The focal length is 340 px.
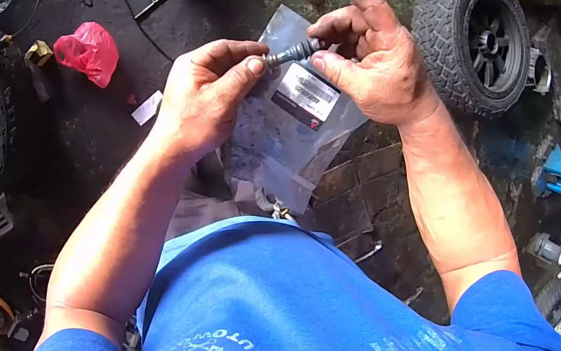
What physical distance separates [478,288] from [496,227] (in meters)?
0.071

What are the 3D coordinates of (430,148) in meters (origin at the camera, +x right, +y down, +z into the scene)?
(0.142, -0.024, 0.298)

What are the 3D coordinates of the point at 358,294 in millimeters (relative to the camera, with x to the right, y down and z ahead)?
(68, 104, 278)

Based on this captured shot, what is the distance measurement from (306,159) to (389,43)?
16.7 centimetres

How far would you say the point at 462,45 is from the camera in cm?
123.4

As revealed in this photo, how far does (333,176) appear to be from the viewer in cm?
147.2

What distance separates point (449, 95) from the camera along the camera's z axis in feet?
4.532

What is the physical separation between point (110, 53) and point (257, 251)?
958 mm

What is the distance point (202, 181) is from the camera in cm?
123.5

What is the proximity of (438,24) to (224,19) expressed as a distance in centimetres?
89.3

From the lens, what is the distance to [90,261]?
267mm

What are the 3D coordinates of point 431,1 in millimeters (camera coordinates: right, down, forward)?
(689, -783, 1277)

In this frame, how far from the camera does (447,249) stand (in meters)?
0.333

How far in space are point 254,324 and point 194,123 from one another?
0.550 ft

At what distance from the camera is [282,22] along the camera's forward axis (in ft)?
1.008

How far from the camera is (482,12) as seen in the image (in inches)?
50.80

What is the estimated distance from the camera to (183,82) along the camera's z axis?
26.6 cm

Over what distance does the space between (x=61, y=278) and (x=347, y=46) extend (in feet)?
1.183
